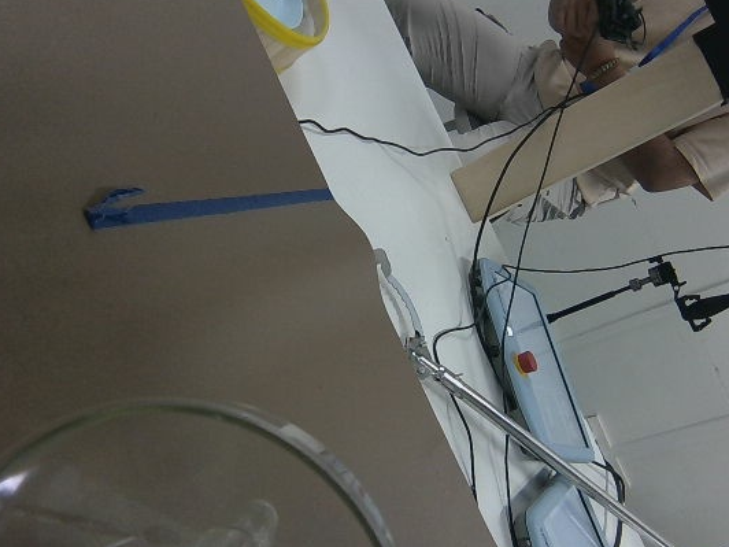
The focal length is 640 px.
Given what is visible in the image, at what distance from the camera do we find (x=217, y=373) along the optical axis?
312 millimetres

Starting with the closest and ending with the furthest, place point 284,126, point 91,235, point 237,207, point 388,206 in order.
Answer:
point 91,235, point 237,207, point 284,126, point 388,206

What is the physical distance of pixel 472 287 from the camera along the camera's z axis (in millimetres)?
929

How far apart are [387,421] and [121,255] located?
207 mm

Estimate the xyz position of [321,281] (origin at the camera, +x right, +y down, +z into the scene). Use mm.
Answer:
(-29, 5, 421)

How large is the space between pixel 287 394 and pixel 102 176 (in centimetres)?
14.6

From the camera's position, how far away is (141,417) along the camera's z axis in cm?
23.2

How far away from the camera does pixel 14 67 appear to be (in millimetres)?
287

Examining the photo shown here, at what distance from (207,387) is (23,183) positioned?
0.12 m

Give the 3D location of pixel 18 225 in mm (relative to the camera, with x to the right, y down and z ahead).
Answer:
(-140, -19, 256)

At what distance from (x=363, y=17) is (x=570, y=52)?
0.52 m

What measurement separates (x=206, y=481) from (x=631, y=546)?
1.02 m

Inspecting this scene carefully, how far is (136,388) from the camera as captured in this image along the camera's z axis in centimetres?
27.0

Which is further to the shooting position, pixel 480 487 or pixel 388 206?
pixel 388 206

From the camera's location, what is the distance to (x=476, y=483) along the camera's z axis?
0.71 m

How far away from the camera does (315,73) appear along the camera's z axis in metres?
0.80

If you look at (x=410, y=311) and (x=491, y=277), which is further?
(x=491, y=277)

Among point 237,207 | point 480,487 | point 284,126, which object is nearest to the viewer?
point 237,207

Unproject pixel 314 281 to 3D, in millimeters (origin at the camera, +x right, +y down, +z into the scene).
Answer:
(-33, 5, 415)

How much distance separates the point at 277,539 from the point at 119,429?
72mm

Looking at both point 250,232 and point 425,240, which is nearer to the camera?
point 250,232

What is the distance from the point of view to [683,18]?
1275 mm

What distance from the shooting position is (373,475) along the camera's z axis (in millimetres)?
381
